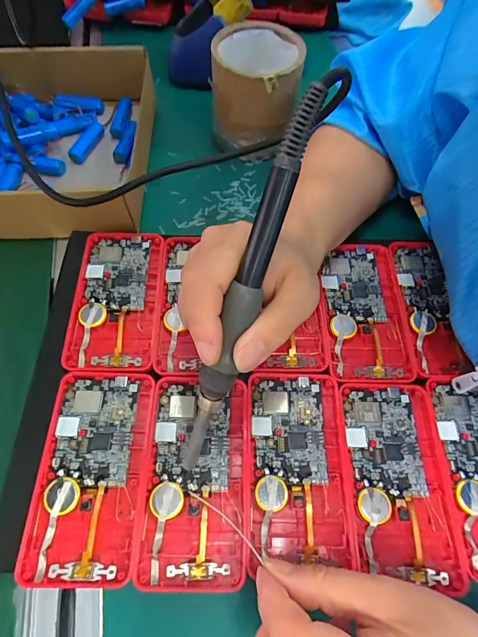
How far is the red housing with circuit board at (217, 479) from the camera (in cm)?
24.0
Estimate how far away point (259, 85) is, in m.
0.34
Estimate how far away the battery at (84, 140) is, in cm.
38.7
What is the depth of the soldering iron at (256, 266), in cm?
18.6
